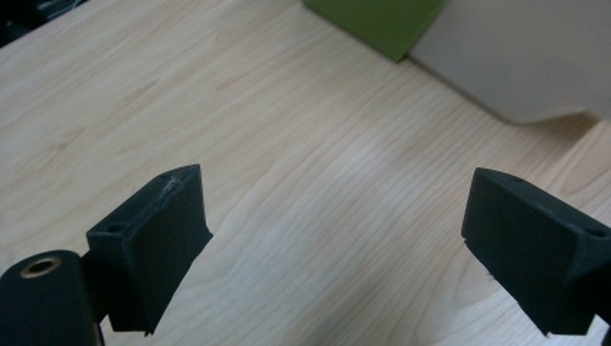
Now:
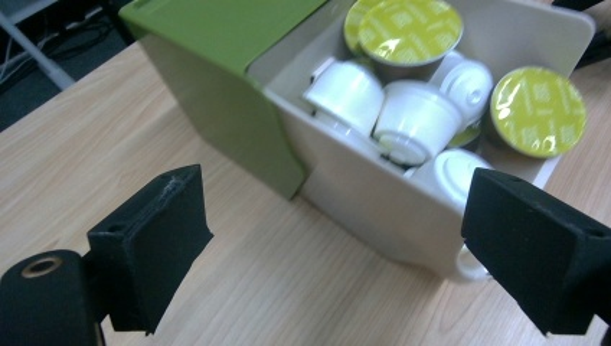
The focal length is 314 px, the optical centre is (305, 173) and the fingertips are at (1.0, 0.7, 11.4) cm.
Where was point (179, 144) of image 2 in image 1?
[278, 9]
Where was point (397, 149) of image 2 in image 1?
out of view
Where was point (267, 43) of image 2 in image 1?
out of view
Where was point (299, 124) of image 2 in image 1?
out of view
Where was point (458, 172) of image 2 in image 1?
out of view
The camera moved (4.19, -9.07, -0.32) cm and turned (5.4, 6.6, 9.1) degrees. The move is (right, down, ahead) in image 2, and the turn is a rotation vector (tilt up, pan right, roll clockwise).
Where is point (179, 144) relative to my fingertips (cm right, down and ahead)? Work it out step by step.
In image 1: (278, 9)
Lens distortion: small
Without the rotation = (278, 9) rotated by (-5.4, -6.6, -9.1) degrees = (220, 51)
Disparity in y = 51 − 144 = -93 px
Pixels from centre = 51 − 173 = -122 px
Depth = (focal length × move down − pixels from centre × move ahead) ÷ disparity = (314 × (-9.07) − (-122) × (-0.32)) ÷ (-93) = (-2847.98 − 39.04) ÷ (-93) = -2887.02 ÷ (-93) = 31.0 cm
Right of the camera = (x − centre x) × depth ÷ focal length = (179 − 305) × 31.0 ÷ 314 = -12.4 cm
Down from the camera = (y − centre y) × depth ÷ focal length = (144 − 173) × 31.0 ÷ 314 = -2.9 cm
Offset = (right, down, depth) − fingertips = (-12.4, -2.9, 31.0) − (1.0, 0.7, 11.4) = (-13.4, -3.6, 19.6) cm
Would the fingertips close on that exact spot? no
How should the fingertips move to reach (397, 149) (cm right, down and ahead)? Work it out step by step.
In image 1: out of view, so can't triangulate
Depth ≈ 17.6 cm
Right of the camera = (x − centre x) × depth ÷ focal length = (397 − 305) × 17.6 ÷ 314 = 5.2 cm
Down from the camera = (y − centre y) × depth ÷ focal length = (149 − 173) × 17.6 ÷ 314 = -1.3 cm
Offset = (right, down, depth) − fingertips = (5.2, -1.3, 17.6) − (1.0, 0.7, 11.4) = (4.2, -2.0, 6.2) cm
Would the fingertips close on that exact spot? no
